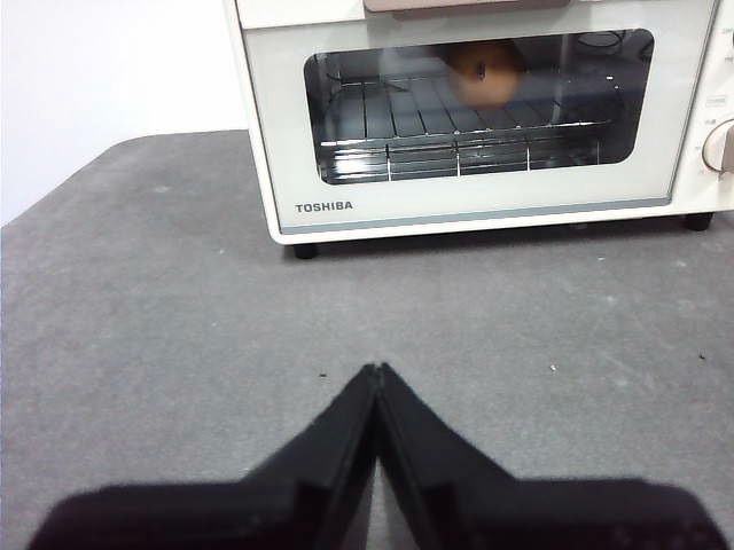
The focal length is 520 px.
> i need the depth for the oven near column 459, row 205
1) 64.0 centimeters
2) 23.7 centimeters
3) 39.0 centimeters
3) 39.0 centimeters
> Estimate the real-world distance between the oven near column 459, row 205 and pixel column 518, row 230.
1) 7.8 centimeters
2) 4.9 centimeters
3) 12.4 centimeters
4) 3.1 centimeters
1) 7.8 centimeters
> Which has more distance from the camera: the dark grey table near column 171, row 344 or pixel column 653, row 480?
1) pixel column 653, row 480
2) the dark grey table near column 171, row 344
2) the dark grey table near column 171, row 344
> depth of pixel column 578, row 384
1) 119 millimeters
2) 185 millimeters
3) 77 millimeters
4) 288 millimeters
4) 288 millimeters
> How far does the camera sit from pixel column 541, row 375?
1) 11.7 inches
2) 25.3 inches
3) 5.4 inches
1) 11.7 inches
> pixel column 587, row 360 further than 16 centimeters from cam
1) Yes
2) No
1) Yes
